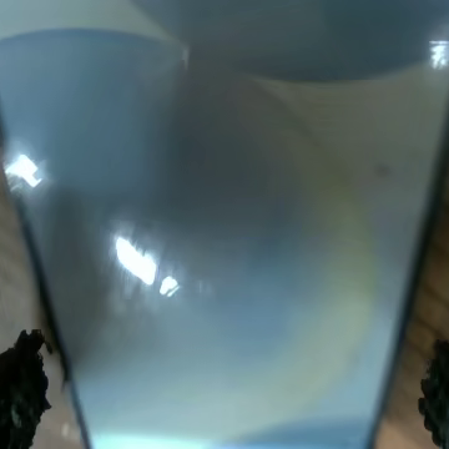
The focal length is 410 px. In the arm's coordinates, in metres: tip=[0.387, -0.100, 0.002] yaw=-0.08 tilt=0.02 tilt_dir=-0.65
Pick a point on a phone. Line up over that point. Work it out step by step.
Phone: at (227, 130)
Going straight down, the gripper lands at: (236, 368)
Gap right in the picture ≈ -0.001 m
Gap up in the picture ≈ 0.056 m
Picture right, in the arm's axes = (cos(yaw), sin(yaw)) = (cos(-0.08), sin(-0.08)) = (0.997, -0.080)
Picture up, in the arm's axes = (-sin(yaw), cos(yaw)) = (0.080, 0.997)
Move = gap right · picture right + gap up · picture up = -0.001 · (0.997, -0.080) + 0.056 · (0.080, 0.997) = (0.003, 0.056) m
Goal = tip + move = (0.387, -0.100) + (0.003, 0.056) = (0.390, -0.044) m
Distance to move = √(0.003² + 0.056²) = 0.056 m
Lined up before moving (within 0.02 m)? 0.056 ≥ 0.02, so no
